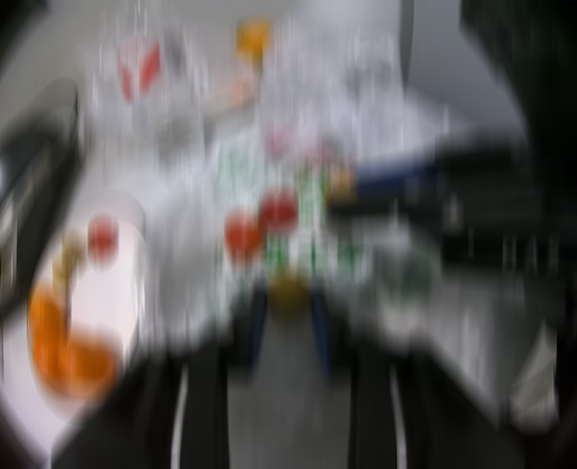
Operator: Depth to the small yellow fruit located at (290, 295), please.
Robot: 10.6 centimeters or so.
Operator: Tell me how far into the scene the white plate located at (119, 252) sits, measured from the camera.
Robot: Roughly 14.8 centimeters.
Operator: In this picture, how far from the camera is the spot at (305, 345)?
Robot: I'd estimate 11.0 centimeters.
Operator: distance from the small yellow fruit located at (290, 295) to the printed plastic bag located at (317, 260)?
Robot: ~4.6 centimeters
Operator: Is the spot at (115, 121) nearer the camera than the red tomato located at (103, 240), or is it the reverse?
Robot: The nearer one is the red tomato located at (103, 240).
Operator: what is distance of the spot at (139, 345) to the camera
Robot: 8.5 centimeters from the camera.
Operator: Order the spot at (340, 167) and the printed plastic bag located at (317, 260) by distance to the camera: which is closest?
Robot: Closer: the printed plastic bag located at (317, 260)
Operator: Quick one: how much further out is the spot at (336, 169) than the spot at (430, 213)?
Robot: by 12.2 centimeters
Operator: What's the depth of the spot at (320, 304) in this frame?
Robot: Depth: 9.7 centimeters.
